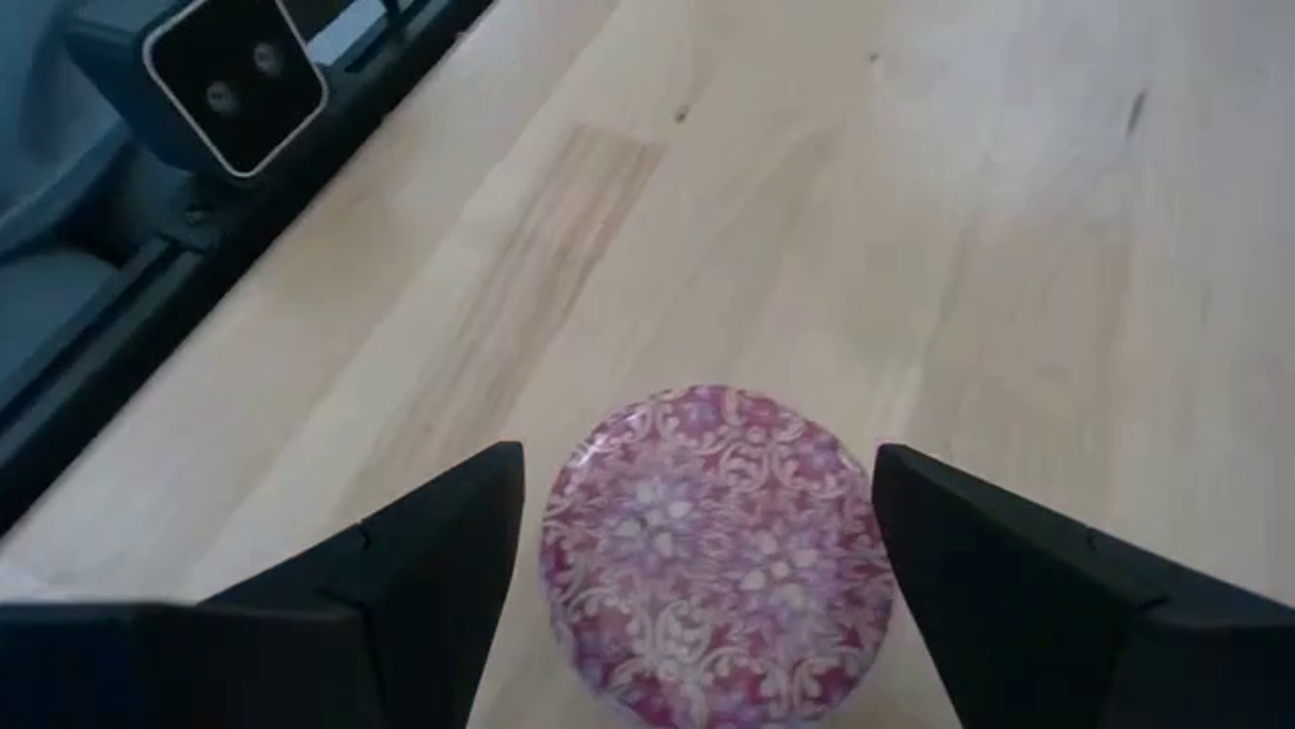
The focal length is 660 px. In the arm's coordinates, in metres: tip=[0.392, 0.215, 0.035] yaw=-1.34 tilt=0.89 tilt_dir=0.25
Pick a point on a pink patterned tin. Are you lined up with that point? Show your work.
Pink patterned tin: at (709, 535)
Spot straight below the gripper: (707, 472)
Offset right in the picture: about -0.001 m
Offset up in the picture: about -0.011 m
Picture right, in the arm's axes = (cos(yaw), sin(yaw)) = (cos(-1.34), sin(-1.34)) = (0.229, -0.973)
Picture up, in the arm's axes = (-sin(yaw), cos(yaw)) = (0.973, 0.229)
Move = offset right * picture right + offset up * picture up = -0.001 * (0.229, -0.973) + (-0.011) * (0.973, 0.229) = (-0.011, -0.002) m
New position = tip + move = (0.392, 0.215) + (-0.011, -0.002) = (0.381, 0.213) m
Length of the move = sqrt((-0.011)^2 + (-0.002)^2) = 0.011 m
Lined up (within 0.02 m)? 0.011 < 0.02, so yes
